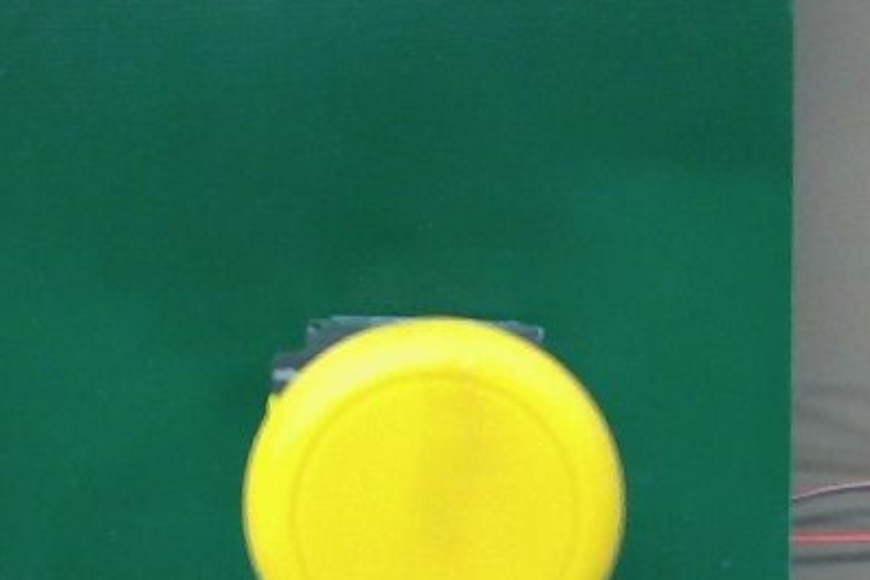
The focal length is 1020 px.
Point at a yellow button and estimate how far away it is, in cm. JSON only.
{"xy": [438, 486], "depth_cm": 13.2}
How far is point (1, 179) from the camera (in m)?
0.164
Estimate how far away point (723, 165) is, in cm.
17.0
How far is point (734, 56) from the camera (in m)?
0.167
